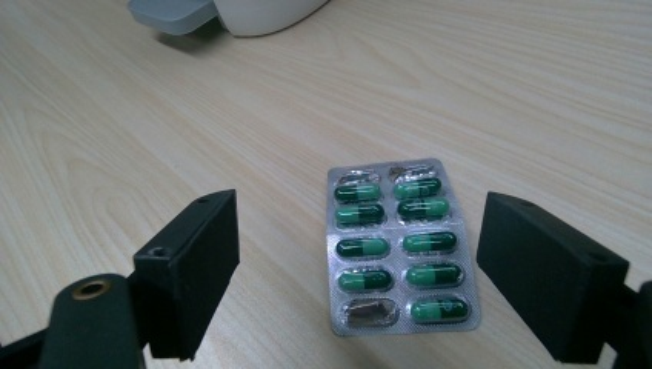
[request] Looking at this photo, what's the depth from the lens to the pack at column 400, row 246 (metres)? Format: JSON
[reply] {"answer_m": 0.14}
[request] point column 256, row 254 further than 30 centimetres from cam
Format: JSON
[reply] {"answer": false}
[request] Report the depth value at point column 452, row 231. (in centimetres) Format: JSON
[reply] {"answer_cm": 14}
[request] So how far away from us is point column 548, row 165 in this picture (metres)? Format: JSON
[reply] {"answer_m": 0.16}
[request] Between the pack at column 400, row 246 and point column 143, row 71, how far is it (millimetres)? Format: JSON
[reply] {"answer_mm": 233}
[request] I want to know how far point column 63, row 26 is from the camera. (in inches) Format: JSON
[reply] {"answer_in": 12}
